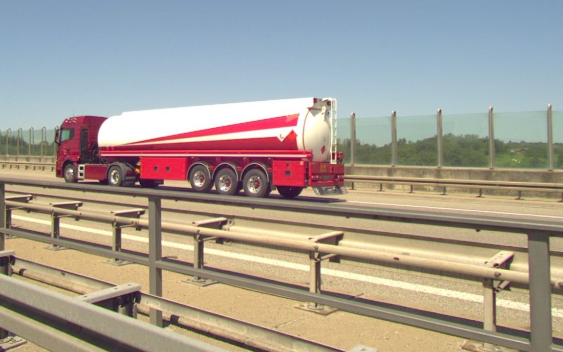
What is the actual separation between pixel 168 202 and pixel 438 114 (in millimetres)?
12802

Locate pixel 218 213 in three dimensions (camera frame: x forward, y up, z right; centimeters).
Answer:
(1364, -96, -170)

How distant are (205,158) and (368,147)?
6.25m

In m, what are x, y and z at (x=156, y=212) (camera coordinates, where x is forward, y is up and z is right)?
(13.08, -0.94, -3.25)

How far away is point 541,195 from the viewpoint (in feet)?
69.7

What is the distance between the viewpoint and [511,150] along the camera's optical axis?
21725 millimetres

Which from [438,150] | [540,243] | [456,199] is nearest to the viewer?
[540,243]

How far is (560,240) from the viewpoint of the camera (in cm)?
1050

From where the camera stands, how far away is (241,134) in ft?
59.9

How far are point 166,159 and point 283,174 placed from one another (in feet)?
18.0

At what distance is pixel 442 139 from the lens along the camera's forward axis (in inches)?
920

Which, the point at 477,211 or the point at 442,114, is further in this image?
the point at 442,114

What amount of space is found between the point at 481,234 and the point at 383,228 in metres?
1.83

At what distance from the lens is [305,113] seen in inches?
675

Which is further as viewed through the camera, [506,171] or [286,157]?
[506,171]

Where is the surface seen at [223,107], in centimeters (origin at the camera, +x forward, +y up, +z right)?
(1925, 255, -222)

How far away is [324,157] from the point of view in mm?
16509

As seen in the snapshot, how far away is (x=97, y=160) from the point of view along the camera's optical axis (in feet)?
74.5

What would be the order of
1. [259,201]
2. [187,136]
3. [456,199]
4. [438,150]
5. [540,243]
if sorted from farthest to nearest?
[438,150], [456,199], [187,136], [259,201], [540,243]

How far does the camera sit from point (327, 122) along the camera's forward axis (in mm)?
16529

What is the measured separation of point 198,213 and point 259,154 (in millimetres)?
5174

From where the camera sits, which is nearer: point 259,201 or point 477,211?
point 477,211

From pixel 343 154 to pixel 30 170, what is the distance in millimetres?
34218
